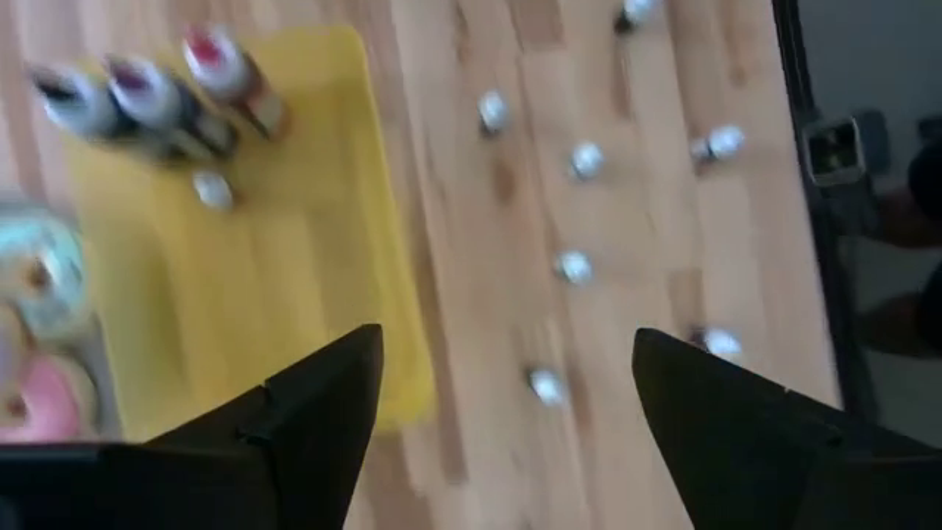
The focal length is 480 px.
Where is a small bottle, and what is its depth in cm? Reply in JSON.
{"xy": [227, 74], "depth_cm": 26.0}
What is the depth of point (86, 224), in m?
0.335
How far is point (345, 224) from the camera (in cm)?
35.6
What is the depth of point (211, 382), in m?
0.343
